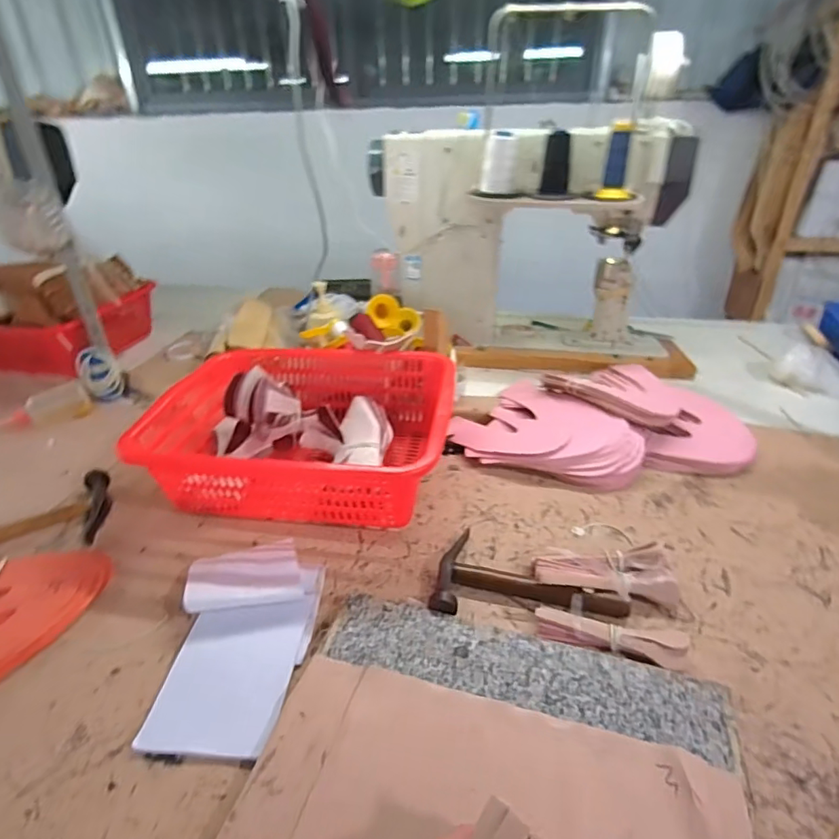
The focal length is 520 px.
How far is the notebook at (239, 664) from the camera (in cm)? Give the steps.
Endpoints: (273, 544), (202, 758)
Actual size ≈ 25.0 cm
Size in pixels = √((273 − 202)² + (758 − 544)²) = 225 px
Depth = focal length × actual size / size in pixels = 520 × 25.0 / 225 = 57.8 cm
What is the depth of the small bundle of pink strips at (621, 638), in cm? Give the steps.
Endpoints: (536, 624), (688, 652)
Actual size ≈ 16.4 cm
Size in pixels = √((688 − 536)² + (652 − 624)²) = 155 px
Depth = focal length × actual size / size in pixels = 520 × 16.4 / 155 = 55.0 cm
